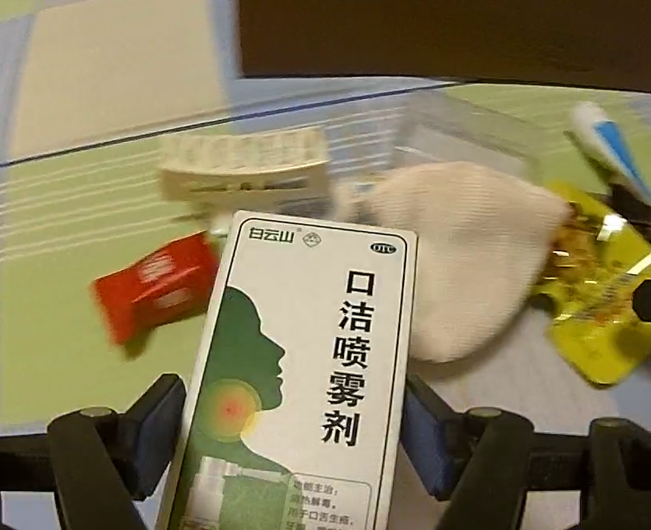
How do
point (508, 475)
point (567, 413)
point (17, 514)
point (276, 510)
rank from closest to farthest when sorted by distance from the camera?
1. point (508, 475)
2. point (276, 510)
3. point (17, 514)
4. point (567, 413)

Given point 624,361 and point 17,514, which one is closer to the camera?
point 17,514

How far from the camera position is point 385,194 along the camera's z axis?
0.787 ft

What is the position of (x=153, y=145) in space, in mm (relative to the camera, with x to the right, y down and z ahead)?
(-103, -72, 334)

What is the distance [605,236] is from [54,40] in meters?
0.400

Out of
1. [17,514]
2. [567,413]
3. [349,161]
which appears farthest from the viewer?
[349,161]

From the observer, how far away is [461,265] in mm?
240

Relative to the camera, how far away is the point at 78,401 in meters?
0.247

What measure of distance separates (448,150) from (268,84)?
12.5 centimetres

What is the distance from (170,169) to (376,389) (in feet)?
0.571

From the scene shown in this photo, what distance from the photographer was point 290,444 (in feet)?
0.429

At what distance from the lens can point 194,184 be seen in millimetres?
278

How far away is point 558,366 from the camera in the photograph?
0.891 ft

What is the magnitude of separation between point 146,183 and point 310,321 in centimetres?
20.8

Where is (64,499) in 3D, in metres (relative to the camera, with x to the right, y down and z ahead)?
(-0.035, 0.033, 0.070)

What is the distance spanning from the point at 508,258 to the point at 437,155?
0.388 ft

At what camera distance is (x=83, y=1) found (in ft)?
1.355

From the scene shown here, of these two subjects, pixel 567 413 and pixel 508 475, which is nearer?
pixel 508 475

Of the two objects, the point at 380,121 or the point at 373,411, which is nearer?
the point at 373,411

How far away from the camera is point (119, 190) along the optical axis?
0.315 meters

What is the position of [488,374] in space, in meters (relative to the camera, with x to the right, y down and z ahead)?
(0.078, 0.053, 0.269)

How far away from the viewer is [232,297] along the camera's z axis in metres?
0.148

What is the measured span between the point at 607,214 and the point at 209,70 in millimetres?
267
